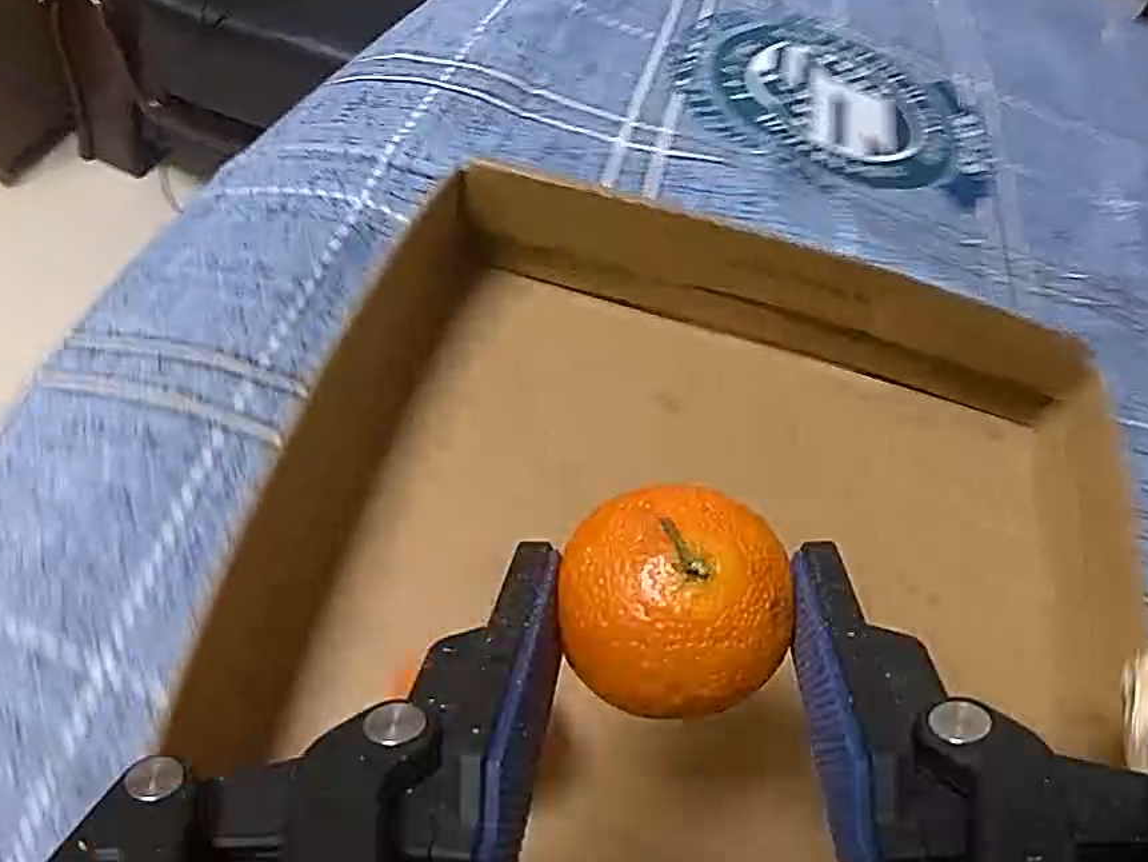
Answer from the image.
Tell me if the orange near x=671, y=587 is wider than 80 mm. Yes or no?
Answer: No
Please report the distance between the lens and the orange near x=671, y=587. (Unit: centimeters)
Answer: It's about 10.5 cm away.
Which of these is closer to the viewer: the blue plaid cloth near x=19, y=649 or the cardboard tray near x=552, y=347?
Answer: The blue plaid cloth, by the look of it.
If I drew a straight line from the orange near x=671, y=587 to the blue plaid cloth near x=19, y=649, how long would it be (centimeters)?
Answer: The distance is about 15.6 cm.
